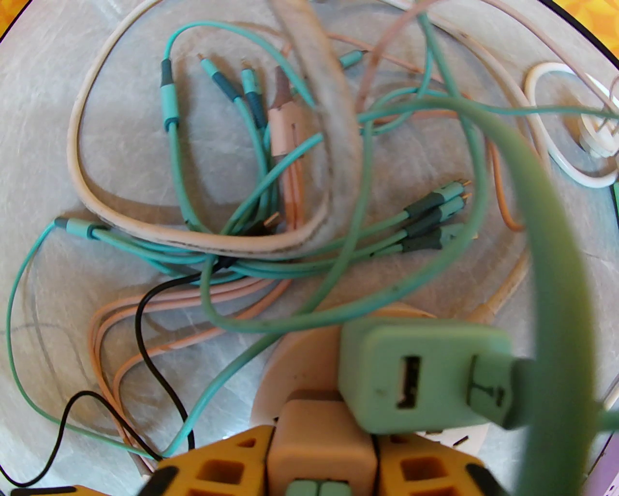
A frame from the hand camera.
The Euclidean distance from the surface at (182, 171) to the surface at (400, 419) measures 12.6 centimeters.
From the viewpoint of this photo, the green plug at pixel (420, 373) is 6.3 centimeters away.
A straight line from the surface at (480, 154) to the green plug at pixel (420, 373) would be 12.8 centimeters long.
